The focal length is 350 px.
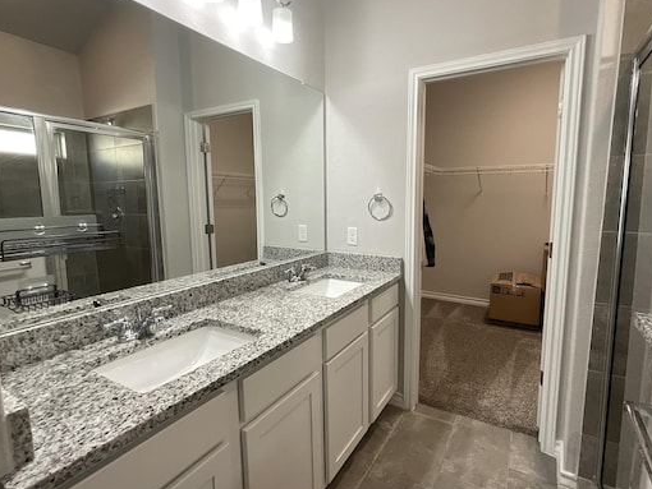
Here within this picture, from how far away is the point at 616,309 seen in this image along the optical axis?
143cm

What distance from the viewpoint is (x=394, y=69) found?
1999 millimetres

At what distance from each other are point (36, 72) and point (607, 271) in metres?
2.26

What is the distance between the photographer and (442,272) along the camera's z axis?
166 inches

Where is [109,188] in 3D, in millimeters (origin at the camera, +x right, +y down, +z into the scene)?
(-793, -208, 1314)

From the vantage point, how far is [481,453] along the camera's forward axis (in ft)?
6.03

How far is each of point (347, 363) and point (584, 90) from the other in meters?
1.67

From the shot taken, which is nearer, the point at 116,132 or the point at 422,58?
the point at 116,132

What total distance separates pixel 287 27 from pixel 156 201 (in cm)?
111

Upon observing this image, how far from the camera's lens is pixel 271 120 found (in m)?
2.06

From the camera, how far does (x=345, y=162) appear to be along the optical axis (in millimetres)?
2239

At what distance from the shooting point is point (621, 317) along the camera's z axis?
1403mm

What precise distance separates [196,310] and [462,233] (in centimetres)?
334

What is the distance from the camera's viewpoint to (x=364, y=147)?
7.07ft

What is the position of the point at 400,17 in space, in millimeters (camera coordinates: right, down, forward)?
(432, -1306, 1948)

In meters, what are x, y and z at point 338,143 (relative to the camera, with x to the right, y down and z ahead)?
(0.08, -0.66, 2.25)

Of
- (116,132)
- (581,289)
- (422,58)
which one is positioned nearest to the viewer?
(116,132)

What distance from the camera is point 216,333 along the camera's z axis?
139cm

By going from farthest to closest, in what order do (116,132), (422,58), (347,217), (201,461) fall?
(347,217) > (422,58) > (116,132) > (201,461)

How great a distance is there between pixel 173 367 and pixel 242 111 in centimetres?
130

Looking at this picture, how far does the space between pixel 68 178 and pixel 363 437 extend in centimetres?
187

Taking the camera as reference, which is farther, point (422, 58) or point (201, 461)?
point (422, 58)

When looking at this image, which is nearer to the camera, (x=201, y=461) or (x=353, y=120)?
(x=201, y=461)
